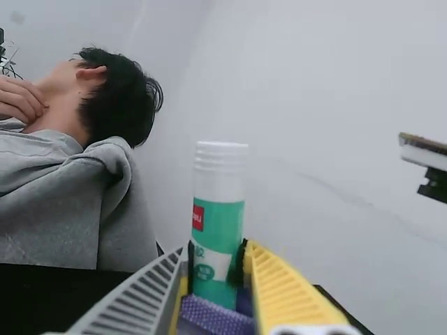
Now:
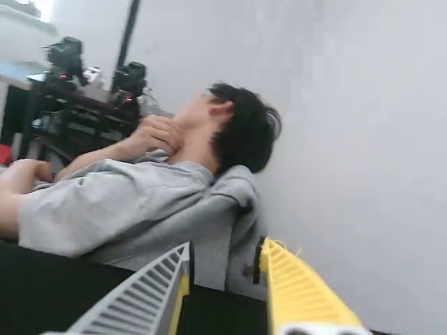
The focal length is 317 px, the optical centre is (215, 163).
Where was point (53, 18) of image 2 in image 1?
out of view
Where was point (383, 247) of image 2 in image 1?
[262, 206]
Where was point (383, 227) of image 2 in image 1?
[261, 189]
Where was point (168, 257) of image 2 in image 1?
on the gripper
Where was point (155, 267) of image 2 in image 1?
on the gripper
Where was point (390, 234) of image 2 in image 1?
[267, 194]
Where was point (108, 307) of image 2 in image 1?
on the gripper
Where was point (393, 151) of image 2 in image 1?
[266, 117]
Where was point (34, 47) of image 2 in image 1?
out of view
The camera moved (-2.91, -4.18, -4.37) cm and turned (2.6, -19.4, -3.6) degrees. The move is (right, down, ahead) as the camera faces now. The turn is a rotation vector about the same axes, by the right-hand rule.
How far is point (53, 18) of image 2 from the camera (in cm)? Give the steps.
Same point in image 1: out of view, so can't triangulate
Estimated depth ≈ 212.0 cm
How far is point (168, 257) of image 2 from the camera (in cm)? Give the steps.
Same point in image 1: it moves with the camera, so can't triangulate
Estimated depth ≈ 10.6 cm
